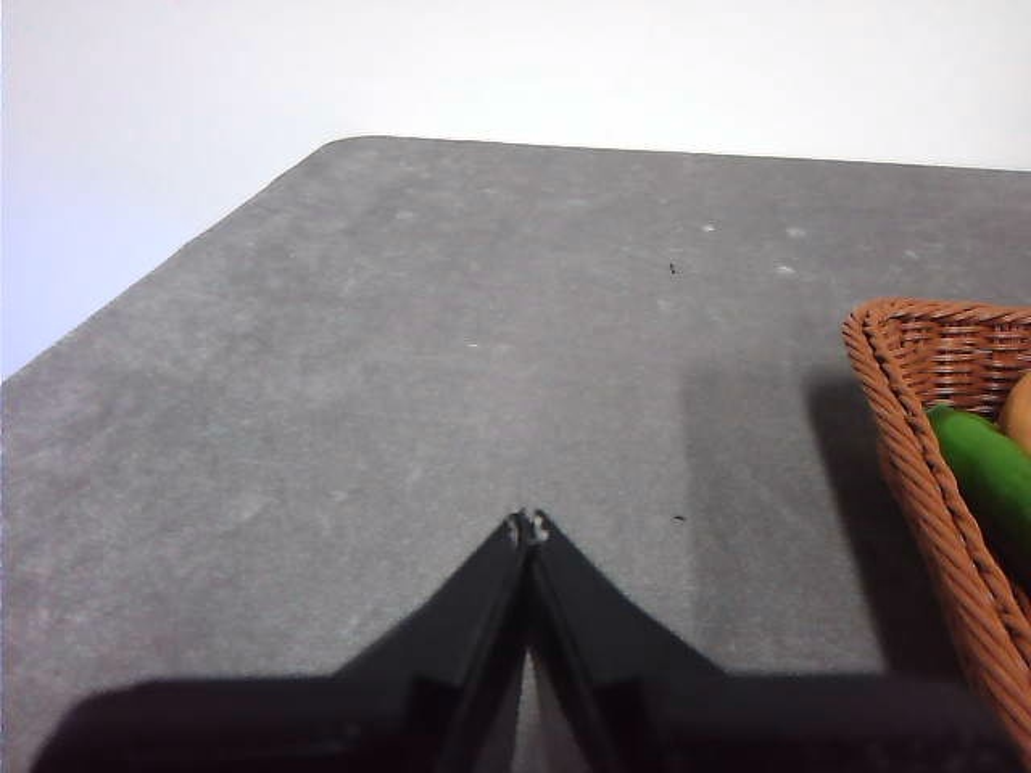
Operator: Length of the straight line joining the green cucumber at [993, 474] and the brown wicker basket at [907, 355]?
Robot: 75 mm.
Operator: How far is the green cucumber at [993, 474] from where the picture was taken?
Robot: 265 mm.
